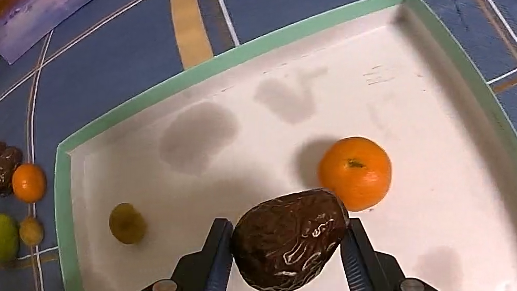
In a camera coordinate system whose z axis points into the scene, would the dark brown wrinkled fruit at pixel (283, 239) sit at a higher z than the orange at pixel (353, 168)? no
Using a camera frame where z increases straight out from the lens, is the z value of the dark brown wrinkled fruit at pixel (283, 239) larger than that of the orange at pixel (353, 168)? no
